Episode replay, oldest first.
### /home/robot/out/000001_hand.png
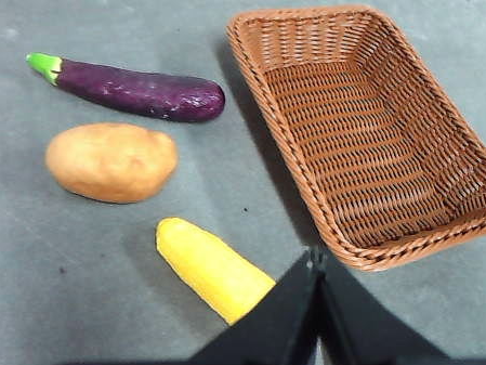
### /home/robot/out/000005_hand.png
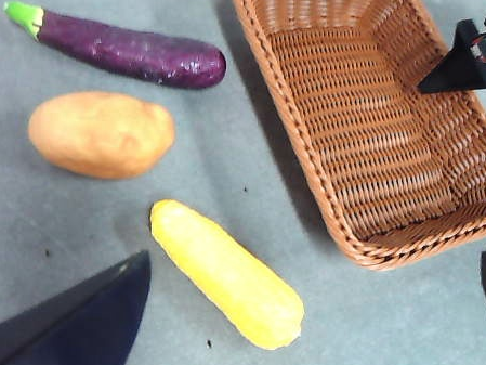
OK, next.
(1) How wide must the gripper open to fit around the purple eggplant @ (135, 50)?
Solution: 3.6 cm
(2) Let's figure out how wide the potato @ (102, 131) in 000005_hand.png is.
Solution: 6.1 cm
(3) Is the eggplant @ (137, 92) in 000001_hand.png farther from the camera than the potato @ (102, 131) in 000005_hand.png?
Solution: yes
